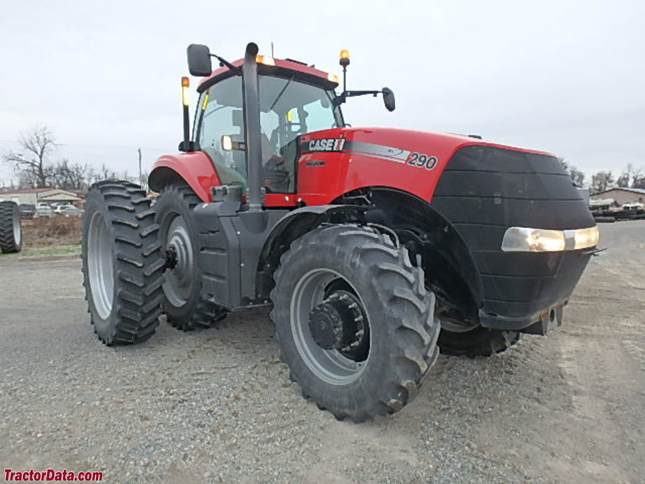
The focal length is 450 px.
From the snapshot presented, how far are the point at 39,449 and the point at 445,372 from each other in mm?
2593

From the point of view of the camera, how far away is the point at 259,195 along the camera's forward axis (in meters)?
3.48

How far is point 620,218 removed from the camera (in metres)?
31.3

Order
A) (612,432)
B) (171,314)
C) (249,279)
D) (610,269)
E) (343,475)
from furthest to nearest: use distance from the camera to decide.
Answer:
(610,269), (171,314), (249,279), (612,432), (343,475)

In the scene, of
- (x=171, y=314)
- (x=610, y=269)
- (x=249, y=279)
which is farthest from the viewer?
(x=610, y=269)

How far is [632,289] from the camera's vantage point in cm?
669

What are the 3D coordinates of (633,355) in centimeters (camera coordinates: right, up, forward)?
(266, -97, 383)

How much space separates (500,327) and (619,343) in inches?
94.3

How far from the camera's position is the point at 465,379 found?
3.20 m

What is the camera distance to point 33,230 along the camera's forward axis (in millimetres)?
17422

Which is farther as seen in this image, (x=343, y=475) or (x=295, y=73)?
(x=295, y=73)

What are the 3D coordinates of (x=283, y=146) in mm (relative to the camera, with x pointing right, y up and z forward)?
(-325, 804, 3758)

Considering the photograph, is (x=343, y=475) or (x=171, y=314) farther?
(x=171, y=314)

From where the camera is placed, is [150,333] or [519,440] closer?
[519,440]

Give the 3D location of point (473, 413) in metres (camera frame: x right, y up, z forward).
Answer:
(0.92, -1.05, 2.72)

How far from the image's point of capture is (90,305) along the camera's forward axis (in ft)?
14.2

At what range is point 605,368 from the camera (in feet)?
11.6

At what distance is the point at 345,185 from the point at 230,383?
1.60 meters

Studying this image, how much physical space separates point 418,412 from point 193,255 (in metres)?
2.41

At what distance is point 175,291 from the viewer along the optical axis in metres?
4.48

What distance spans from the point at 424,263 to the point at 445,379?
0.90 meters

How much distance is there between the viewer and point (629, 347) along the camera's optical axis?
404 centimetres

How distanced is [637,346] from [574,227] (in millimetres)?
2271
